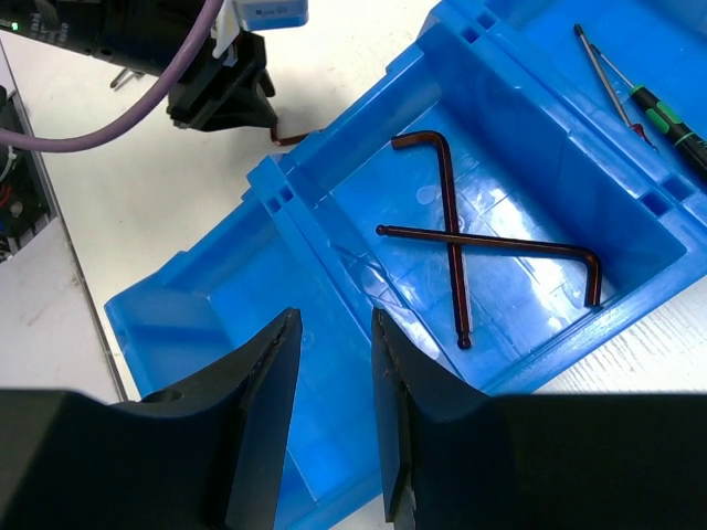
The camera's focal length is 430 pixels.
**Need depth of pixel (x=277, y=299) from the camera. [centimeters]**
about 38.3 centimeters

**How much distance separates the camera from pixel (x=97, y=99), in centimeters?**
about 53.0 centimeters

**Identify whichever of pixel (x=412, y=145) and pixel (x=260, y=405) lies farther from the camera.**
pixel (x=412, y=145)

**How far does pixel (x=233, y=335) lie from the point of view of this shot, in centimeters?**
about 39.2 centimeters

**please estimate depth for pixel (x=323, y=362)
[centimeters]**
about 35.6 centimeters

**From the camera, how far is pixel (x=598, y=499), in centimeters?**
about 2.9 centimeters

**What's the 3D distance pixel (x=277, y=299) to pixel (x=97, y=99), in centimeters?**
about 37.5 centimeters

